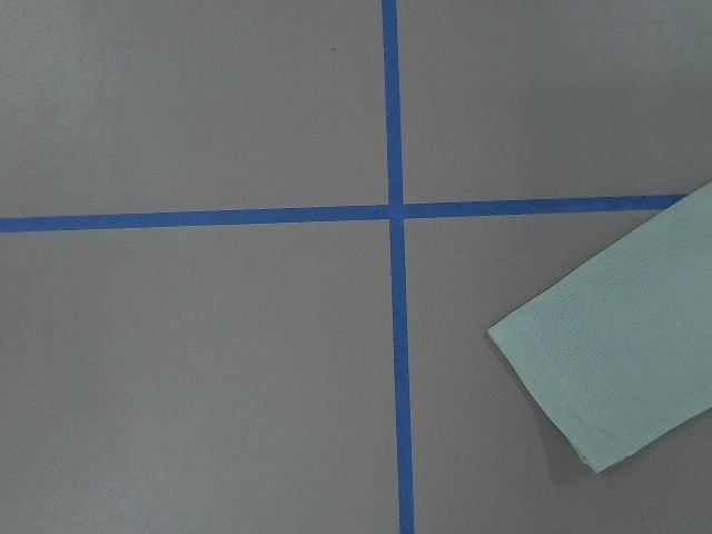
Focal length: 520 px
**Question:** How far does the surface at (673, 340) lie from the point of view of this shot? Tell me briefly.
**Answer:** I'd estimate 34.6 centimeters.

**Question:** The surface at (328, 275) and the surface at (673, 340): distance? Tell me briefly.
**Answer:** Roughly 23.6 centimeters.

**Question:** Find the depth of the surface at (253, 228). Tell me briefly.
**Answer:** Approximately 35.5 centimeters.

**Question:** Please tell me the depth of the surface at (328, 275) as seen from the camera. Tell me briefly.
**Answer:** That's 35.4 centimeters.

**Question:** How far off is the surface at (432, 68) from whoever took this picture? Tell me briefly.
**Answer:** Depth: 35.3 centimeters.

